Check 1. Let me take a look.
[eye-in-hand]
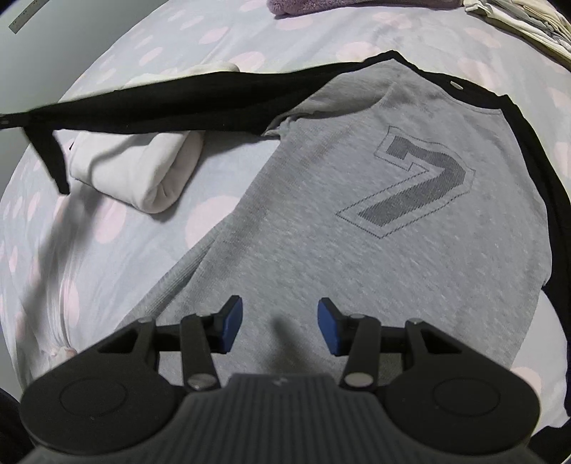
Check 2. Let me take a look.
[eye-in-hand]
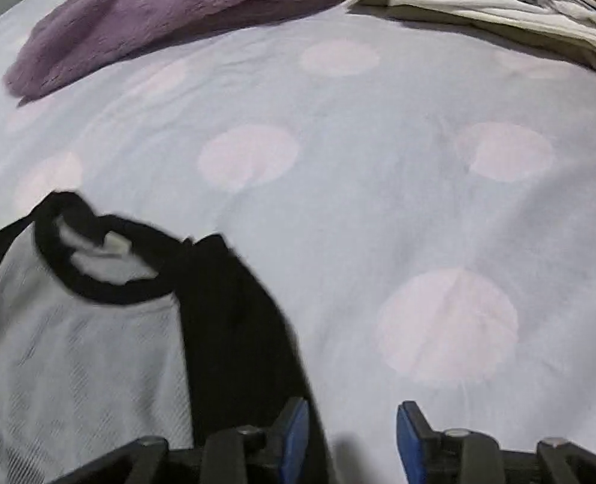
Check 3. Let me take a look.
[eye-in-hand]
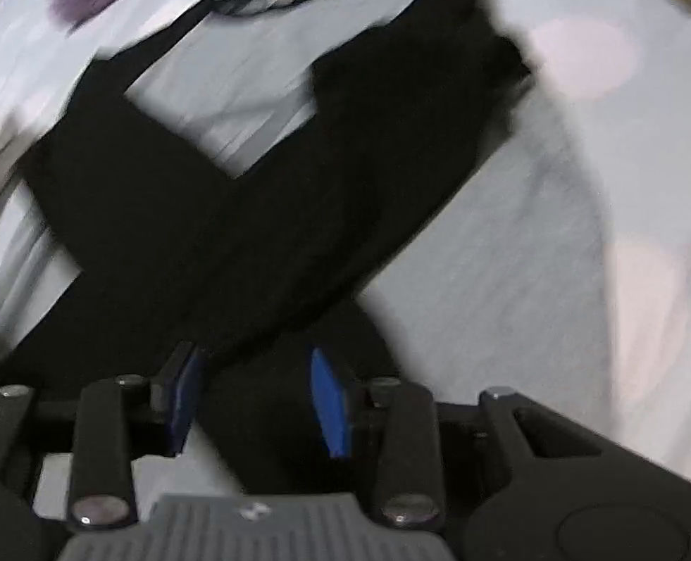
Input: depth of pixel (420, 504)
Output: 6.3 centimeters
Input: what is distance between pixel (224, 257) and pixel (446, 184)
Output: 10.7 centimeters
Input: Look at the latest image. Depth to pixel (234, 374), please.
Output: 21.0 centimeters
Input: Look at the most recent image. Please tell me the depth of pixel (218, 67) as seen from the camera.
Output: 35.1 centimeters
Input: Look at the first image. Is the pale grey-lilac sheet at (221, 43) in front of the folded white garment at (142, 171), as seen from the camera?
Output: nope
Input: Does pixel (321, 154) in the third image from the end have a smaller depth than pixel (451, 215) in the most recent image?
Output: nope
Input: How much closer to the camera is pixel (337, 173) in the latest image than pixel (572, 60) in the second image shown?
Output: 11.4 centimeters
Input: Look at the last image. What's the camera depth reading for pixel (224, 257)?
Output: 24.3 centimeters
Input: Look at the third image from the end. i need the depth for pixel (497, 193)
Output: 19.5 centimeters
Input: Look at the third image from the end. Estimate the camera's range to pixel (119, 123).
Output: 24.4 centimeters
